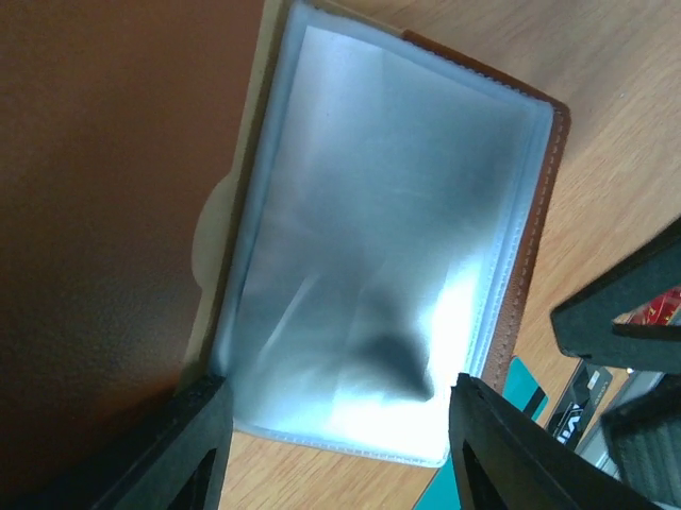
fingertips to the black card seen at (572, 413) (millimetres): 201
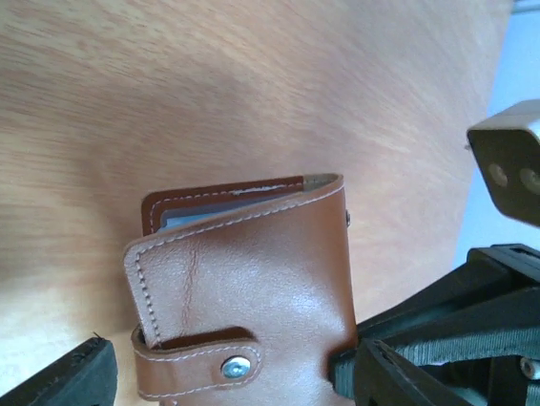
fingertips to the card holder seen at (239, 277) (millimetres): 24
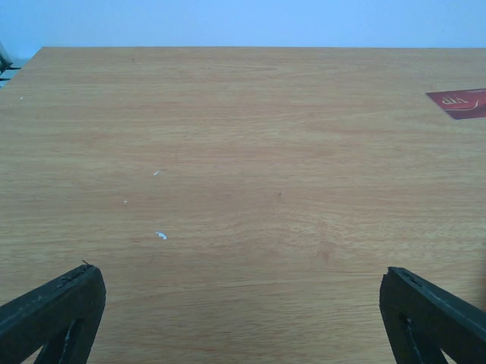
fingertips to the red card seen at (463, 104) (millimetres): 364
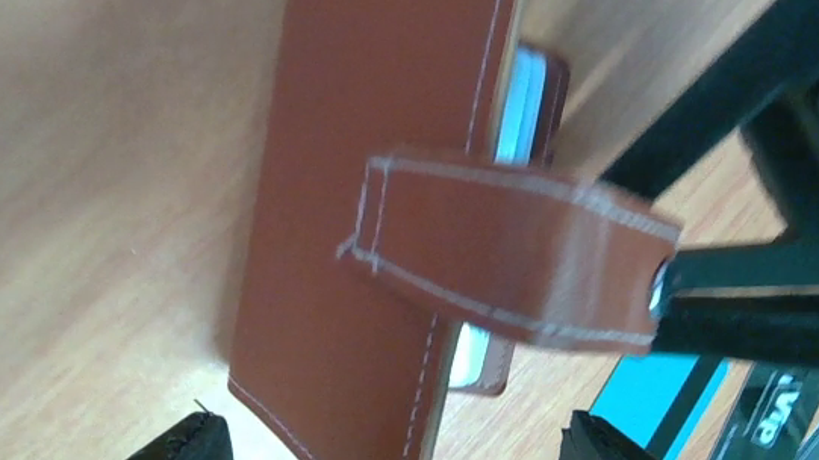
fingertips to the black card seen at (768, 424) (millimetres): 227
